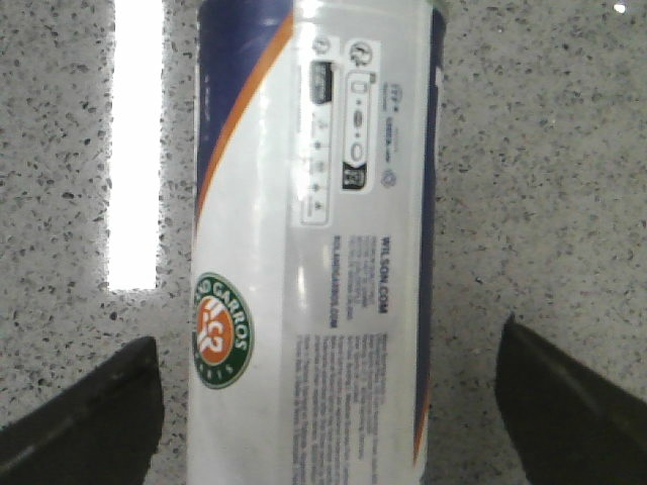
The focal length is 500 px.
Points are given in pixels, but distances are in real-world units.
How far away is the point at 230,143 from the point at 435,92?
58 millimetres

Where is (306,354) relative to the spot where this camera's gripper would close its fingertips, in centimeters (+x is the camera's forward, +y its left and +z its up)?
(0.6, 0.6, 0.1)

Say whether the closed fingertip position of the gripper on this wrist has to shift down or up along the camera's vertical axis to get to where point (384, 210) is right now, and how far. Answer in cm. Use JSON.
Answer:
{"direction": "up", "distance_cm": 3.7}

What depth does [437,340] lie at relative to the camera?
0.203 meters

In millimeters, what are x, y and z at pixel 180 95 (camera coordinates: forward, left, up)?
(186, 52, 50)

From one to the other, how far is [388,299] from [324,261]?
2.0cm

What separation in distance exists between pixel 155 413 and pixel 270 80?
0.081 m

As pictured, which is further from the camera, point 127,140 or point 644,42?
point 644,42

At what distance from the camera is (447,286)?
20.3cm

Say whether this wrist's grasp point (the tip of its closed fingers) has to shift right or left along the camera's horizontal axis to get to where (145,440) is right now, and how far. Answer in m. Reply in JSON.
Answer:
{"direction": "left", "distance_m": 0.039}

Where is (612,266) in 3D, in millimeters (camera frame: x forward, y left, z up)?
(214, -124, -15)

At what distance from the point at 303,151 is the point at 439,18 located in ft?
0.182

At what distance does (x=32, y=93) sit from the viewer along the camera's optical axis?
178 millimetres

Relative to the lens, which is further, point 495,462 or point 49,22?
point 495,462

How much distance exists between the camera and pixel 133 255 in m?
0.185

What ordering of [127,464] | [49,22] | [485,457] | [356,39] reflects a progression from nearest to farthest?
[127,464]
[356,39]
[49,22]
[485,457]

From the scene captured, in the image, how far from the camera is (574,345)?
0.697ft

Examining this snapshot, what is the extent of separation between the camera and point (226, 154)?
0.128 m

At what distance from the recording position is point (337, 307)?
0.124 m

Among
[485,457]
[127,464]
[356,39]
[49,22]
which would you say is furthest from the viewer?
[485,457]

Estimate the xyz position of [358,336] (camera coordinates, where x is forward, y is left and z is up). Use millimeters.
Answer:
(125, -10, -27)

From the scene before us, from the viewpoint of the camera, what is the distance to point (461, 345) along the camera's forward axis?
0.673ft

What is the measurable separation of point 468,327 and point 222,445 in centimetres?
11.5

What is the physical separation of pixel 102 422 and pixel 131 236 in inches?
4.24

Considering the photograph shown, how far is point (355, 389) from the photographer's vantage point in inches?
4.95

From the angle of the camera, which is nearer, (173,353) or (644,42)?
(173,353)

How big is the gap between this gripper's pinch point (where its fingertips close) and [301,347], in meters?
0.010
